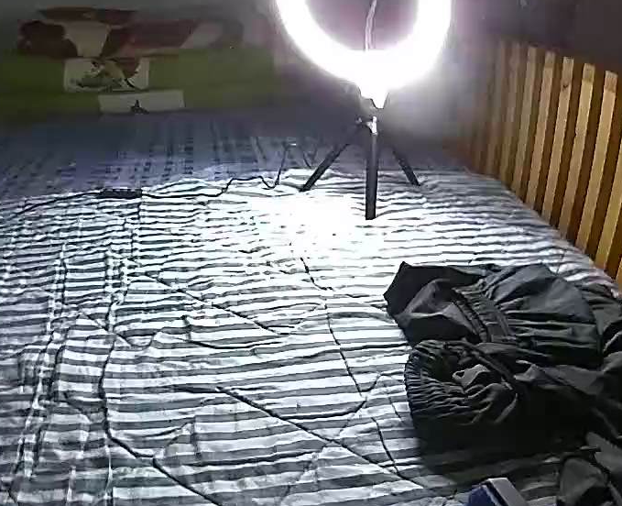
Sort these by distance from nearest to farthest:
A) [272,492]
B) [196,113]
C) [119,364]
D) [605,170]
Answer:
[272,492]
[119,364]
[605,170]
[196,113]

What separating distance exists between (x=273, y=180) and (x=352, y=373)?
52.4 cm

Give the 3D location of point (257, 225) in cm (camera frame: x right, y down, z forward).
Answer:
(-7.5, -3.9, 80.6)

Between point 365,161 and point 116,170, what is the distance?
1.569 feet

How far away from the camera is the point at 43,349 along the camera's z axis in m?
0.528

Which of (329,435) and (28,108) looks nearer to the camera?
(329,435)

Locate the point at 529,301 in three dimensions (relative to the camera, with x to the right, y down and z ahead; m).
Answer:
(0.234, 0.046, 0.574)

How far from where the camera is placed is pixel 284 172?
39.72 inches

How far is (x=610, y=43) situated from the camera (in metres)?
0.974

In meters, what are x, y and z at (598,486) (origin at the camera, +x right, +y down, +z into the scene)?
(0.231, 0.170, 0.373)

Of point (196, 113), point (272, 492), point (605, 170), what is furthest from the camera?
point (196, 113)

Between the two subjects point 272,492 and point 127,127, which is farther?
point 127,127

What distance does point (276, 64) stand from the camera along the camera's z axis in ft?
5.002

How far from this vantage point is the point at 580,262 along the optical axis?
74.0 centimetres

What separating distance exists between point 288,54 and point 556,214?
93.2 cm

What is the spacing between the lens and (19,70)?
141.4 centimetres

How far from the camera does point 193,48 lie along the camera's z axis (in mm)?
1478

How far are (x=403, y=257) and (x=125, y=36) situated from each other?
1.132 metres

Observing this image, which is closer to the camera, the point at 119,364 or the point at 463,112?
the point at 119,364

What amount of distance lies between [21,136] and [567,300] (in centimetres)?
135.6

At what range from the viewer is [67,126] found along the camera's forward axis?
4.620ft

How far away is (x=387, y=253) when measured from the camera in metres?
0.740

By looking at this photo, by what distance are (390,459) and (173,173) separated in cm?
73.2
